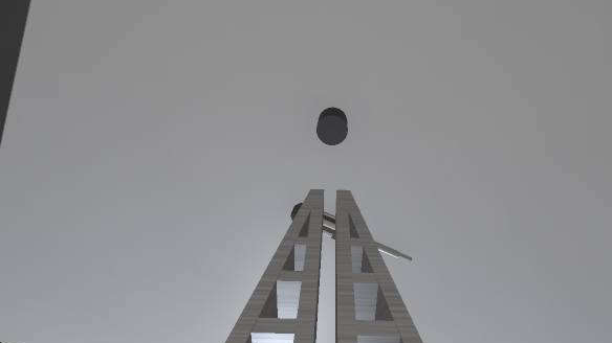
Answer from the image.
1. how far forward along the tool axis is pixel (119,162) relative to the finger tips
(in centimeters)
12.3
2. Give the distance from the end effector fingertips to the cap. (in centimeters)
10.2
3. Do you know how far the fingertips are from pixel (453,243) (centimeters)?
17.9
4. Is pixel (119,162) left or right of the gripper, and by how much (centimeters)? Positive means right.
-14.2
